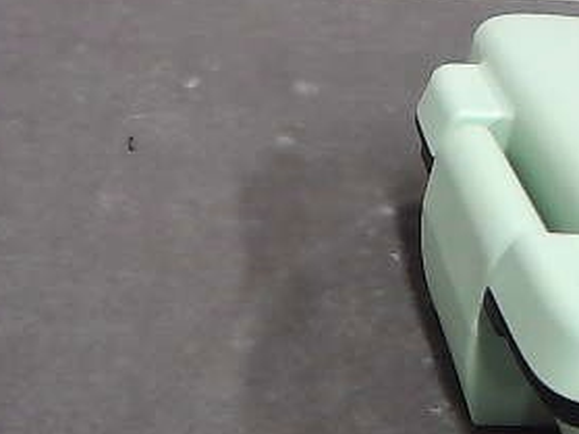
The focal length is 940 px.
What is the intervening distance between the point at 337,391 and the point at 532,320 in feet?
0.304

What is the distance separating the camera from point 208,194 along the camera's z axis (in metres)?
0.416

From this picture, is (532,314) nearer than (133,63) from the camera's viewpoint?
Yes

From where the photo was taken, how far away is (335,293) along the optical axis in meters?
0.359

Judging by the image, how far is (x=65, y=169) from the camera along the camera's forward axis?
1.394ft

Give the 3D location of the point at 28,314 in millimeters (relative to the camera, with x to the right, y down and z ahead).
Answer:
(-92, 34, 329)

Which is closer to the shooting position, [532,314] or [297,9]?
[532,314]

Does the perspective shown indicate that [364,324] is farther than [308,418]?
Yes

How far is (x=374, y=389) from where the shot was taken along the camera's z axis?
1.023ft

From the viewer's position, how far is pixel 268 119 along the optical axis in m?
0.490

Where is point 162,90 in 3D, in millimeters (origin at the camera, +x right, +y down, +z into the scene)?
(-68, -68, 510)

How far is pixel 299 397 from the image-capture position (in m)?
0.305

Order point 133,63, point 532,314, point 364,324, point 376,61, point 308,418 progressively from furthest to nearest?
point 376,61 → point 133,63 → point 364,324 → point 308,418 → point 532,314

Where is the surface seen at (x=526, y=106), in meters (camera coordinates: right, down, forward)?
(0.079, -0.036, 0.317)

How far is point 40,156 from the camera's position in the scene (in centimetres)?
43.2

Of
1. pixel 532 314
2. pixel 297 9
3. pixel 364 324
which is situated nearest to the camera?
pixel 532 314

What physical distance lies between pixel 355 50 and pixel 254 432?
13.81 inches

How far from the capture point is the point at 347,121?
19.65 inches

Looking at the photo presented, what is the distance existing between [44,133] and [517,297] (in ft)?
0.914

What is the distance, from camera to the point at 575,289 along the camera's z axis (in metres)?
0.231

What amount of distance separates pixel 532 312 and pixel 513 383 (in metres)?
0.051

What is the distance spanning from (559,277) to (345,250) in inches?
6.19

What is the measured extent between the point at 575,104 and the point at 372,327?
10.4cm
